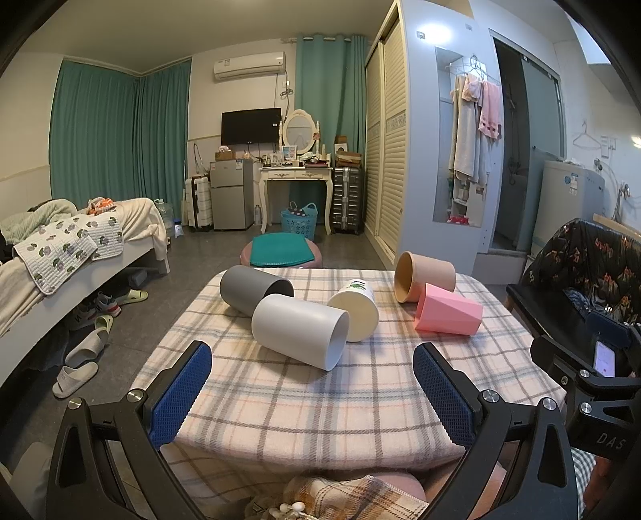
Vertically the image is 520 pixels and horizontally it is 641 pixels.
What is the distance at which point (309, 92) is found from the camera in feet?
7.554

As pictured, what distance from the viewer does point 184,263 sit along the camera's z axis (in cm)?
187.3

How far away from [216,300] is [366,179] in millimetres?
2481

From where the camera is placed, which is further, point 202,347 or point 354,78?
point 354,78

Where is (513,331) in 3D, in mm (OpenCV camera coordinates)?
(342, 97, 307)

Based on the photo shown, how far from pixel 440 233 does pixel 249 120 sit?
8.008 ft

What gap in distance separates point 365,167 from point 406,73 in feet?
4.976

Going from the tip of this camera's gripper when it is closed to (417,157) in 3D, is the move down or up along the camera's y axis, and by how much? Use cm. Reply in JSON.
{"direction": "up", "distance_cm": 71.0}

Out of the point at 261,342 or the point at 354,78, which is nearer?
the point at 261,342

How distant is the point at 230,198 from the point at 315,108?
1.445m

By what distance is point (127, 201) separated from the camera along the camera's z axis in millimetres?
1275

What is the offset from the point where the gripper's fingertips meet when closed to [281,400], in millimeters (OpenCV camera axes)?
(-31, 97, 102)

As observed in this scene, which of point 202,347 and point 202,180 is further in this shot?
point 202,180

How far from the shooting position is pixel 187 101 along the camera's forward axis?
237.5cm

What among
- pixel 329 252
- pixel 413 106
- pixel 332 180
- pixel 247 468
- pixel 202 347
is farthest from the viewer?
pixel 332 180

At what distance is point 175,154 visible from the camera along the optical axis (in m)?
2.708

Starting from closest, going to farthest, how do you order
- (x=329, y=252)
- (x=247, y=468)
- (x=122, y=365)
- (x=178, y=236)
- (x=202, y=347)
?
(x=202, y=347), (x=247, y=468), (x=122, y=365), (x=329, y=252), (x=178, y=236)

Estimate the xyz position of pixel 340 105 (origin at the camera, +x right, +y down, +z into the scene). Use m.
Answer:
(0.332, -1.960, 2.350)

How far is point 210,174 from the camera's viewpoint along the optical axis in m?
2.486

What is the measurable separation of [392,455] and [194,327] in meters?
0.313

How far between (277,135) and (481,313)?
287.5 cm

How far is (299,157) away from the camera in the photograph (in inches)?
99.81

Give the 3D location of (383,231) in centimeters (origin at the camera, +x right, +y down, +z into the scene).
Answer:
(59.1, -35.3, 194.9)

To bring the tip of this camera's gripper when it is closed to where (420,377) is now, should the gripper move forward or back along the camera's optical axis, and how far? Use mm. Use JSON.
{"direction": "back", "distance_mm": 34}

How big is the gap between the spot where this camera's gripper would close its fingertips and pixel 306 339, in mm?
124

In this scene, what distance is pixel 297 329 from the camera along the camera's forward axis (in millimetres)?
257

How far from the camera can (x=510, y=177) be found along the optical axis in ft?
6.384
